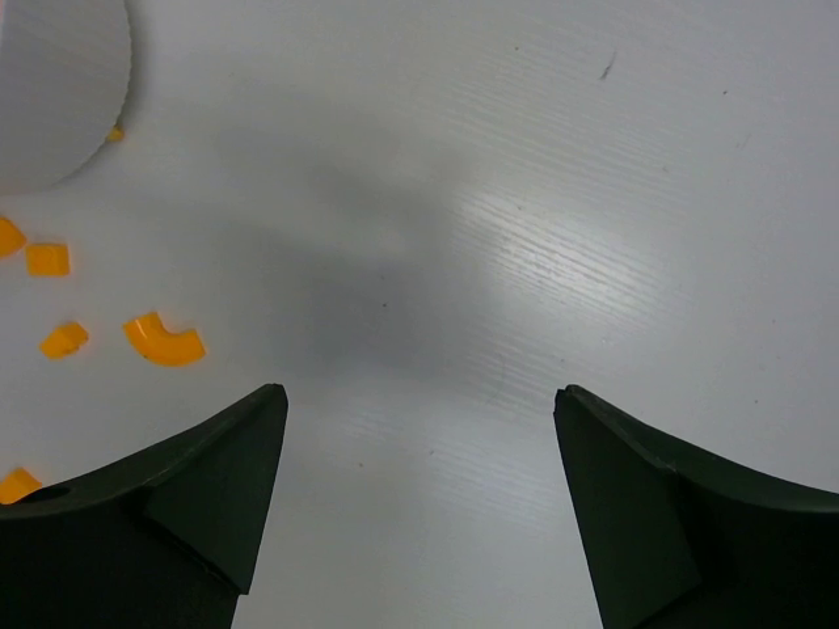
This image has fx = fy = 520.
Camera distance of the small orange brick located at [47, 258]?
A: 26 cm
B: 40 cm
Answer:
A: 26 cm
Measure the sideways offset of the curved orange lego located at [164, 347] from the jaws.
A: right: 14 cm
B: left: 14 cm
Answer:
B: left: 14 cm
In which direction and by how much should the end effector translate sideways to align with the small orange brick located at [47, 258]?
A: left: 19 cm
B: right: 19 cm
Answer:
A: left: 19 cm
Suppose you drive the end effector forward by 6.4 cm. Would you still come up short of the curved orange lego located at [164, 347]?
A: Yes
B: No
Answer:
A: Yes
